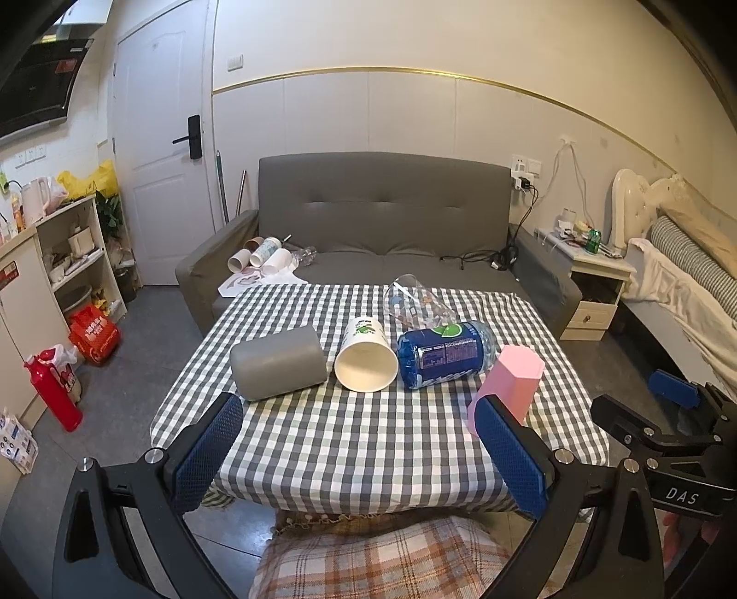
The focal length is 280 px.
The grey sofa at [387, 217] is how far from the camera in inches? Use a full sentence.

The grey sofa at [387, 217] sits 46.5 in from the camera.

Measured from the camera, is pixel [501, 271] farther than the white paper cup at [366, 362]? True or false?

True

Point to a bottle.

[445, 353]

